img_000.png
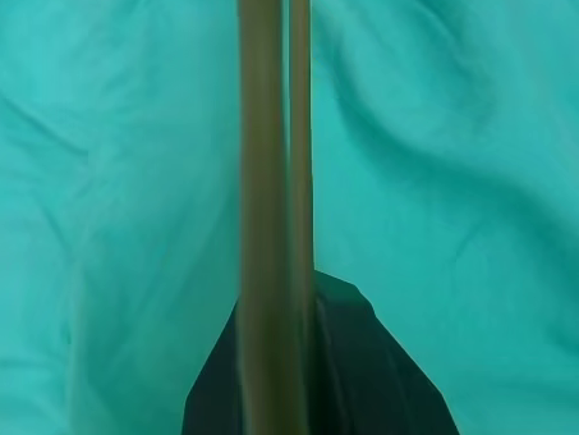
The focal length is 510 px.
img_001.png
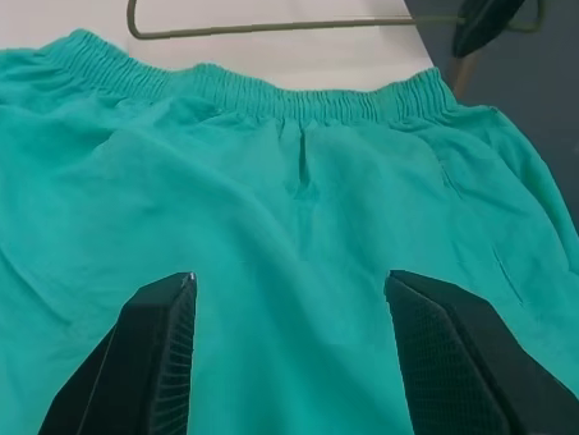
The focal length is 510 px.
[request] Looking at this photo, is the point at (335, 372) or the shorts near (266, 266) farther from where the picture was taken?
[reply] the shorts near (266, 266)
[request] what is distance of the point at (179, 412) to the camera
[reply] approximately 8 centimeters
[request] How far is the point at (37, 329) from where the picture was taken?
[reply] approximately 18 centimeters
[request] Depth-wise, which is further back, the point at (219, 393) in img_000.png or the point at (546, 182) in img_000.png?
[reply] the point at (546, 182) in img_000.png
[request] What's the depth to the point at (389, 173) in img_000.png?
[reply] approximately 14 centimeters
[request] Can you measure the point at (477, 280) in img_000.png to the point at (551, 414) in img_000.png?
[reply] approximately 4 centimeters
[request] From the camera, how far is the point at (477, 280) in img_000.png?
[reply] approximately 13 centimeters
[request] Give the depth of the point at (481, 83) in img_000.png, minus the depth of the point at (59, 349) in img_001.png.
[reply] -3 centimeters
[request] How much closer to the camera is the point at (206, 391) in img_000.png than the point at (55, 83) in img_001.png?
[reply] 21 centimeters
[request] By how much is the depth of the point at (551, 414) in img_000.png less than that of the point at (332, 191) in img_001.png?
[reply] 10 centimeters
